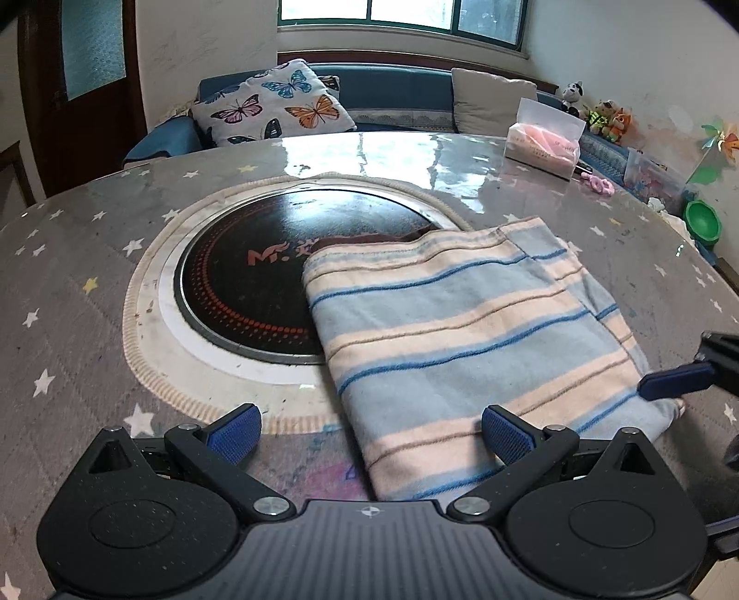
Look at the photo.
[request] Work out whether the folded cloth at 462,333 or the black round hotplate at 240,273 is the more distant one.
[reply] The black round hotplate
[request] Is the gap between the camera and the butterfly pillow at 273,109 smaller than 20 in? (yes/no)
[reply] No
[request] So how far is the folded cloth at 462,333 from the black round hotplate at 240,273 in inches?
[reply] 6.8 in
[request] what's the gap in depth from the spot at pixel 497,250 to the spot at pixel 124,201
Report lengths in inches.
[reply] 3.7 in
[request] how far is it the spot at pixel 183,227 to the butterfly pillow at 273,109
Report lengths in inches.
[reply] 48.9 in
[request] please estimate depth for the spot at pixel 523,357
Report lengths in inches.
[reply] 7.1 in
